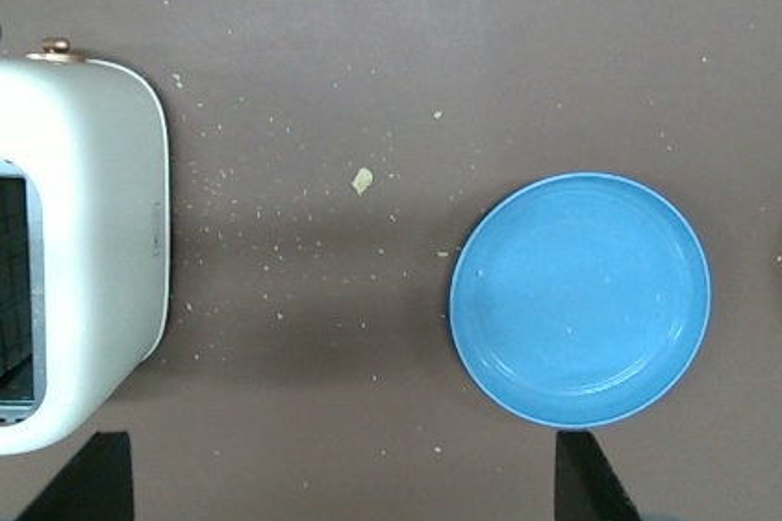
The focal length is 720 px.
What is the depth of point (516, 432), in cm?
57.4
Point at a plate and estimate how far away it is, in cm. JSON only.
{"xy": [580, 282], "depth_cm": 55.4}
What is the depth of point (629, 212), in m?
0.544
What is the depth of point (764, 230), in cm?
55.8
